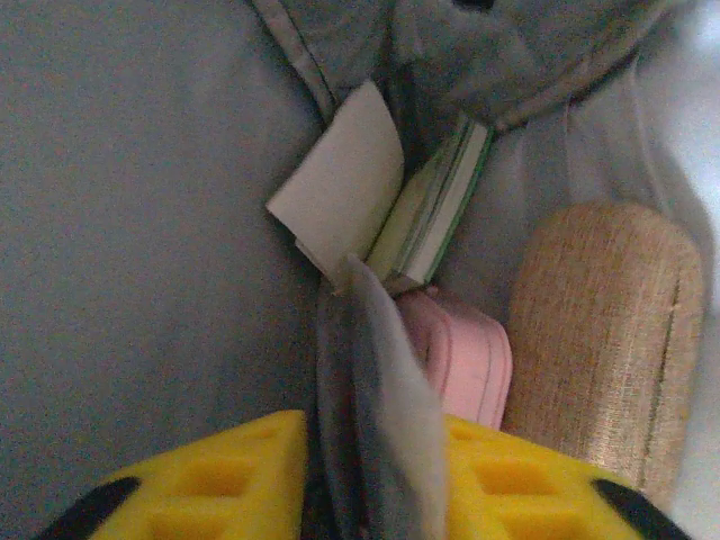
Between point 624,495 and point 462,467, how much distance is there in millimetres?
22

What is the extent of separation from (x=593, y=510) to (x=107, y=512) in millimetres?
63

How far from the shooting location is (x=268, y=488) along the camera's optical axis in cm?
6.2

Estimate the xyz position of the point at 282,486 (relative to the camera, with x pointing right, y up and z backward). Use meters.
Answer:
(-0.013, -0.034, -0.068)

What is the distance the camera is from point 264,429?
0.081m

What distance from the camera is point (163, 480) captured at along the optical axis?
6.4 cm

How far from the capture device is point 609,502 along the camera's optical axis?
58mm

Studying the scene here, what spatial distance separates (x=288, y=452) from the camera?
0.074 meters

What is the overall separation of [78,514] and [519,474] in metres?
0.064

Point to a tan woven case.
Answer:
(608, 338)

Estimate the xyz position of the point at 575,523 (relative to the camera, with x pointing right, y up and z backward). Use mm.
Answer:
(28, -34, -57)

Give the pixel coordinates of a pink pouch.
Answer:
[467, 361]

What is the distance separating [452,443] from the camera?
0.075 meters

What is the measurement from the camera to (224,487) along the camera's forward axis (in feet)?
0.236

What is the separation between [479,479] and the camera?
0.225ft
